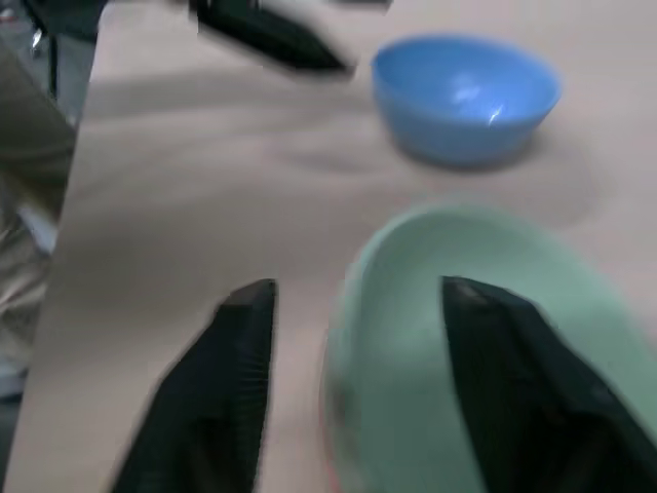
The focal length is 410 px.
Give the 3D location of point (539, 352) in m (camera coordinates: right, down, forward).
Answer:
(0.035, 0.017, 0.065)

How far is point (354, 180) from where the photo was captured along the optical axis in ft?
0.902

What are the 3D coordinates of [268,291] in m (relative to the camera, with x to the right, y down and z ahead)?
(-0.012, 0.010, 0.091)

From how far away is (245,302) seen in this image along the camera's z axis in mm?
80

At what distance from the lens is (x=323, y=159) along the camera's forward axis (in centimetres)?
28.7

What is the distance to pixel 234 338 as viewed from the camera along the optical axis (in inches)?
2.77

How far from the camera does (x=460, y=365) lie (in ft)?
0.290

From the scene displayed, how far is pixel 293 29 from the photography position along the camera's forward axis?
0.675 feet

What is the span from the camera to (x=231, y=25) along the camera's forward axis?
0.668ft

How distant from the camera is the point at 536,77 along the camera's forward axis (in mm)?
283

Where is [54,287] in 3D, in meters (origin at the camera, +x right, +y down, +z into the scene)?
(-0.145, 0.022, 0.217)

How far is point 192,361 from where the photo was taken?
69 mm

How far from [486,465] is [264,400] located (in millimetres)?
44
